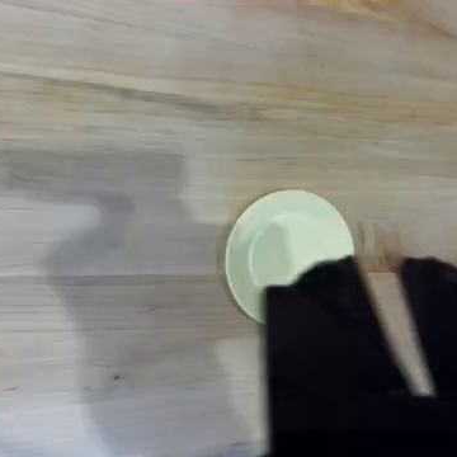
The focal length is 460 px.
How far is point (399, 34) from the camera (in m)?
0.42
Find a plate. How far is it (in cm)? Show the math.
Position in the image: (290, 235)
Edges: (229, 284), (333, 205)
Apparent span = sqrt((333 - 229)**2 + (284 - 205)**2) = 131 px
True span ~ 11.0 cm
Depth = focal length * true span / apparent span = 460 * 11.0 / 131 = 38.6 cm
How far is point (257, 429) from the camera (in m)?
0.38
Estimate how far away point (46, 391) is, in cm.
32.1
